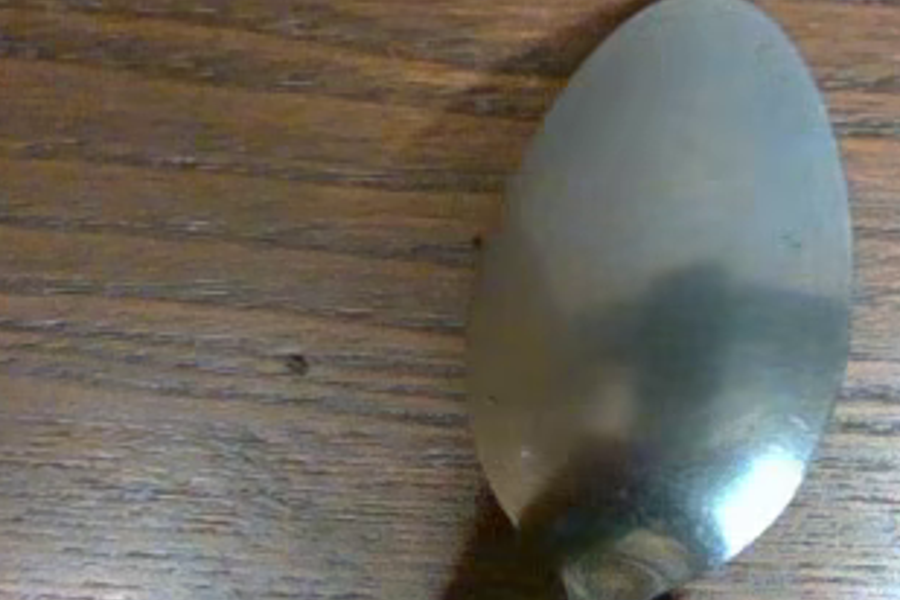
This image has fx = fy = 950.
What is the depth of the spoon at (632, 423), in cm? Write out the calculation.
Actual size ≈ 2.8 cm
Edges: (473, 423), (825, 423)
Size in pixels = 825 - 473 = 352 px
Depth = focal length × actual size / size in pixels = 950 × 2.8 / 352 = 7.6 cm
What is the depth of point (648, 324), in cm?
6.9
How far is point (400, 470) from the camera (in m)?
0.089
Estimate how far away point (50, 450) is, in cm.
8.9
